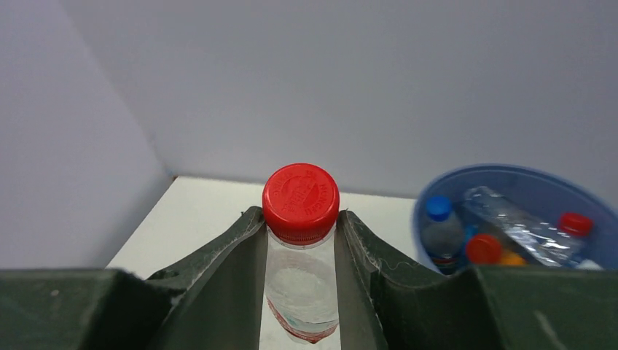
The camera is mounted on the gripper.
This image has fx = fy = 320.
How far is point (460, 194) from me, looking through this camera?
[1] 0.74 m [2] 0.48 m [3] 0.31 m
2
Depth estimate for point (262, 102), please.
[1] 1.60 m [2] 0.74 m
2
Estimate depth: point (205, 160).
[1] 0.95 m [2] 1.73 m
1
